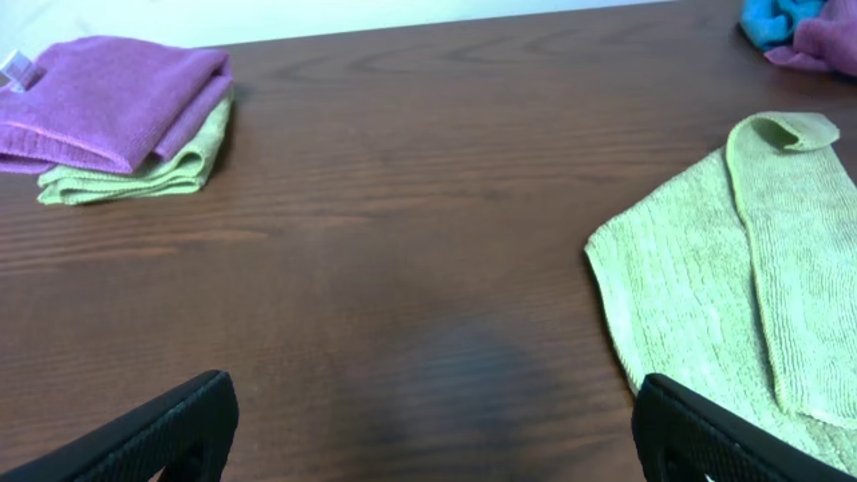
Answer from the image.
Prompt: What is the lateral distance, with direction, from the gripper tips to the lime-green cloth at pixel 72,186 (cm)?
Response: 26.2 cm to the left

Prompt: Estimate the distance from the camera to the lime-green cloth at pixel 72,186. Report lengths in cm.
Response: 31.4 cm

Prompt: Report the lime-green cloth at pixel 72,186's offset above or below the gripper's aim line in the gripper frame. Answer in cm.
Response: 3.0 cm down

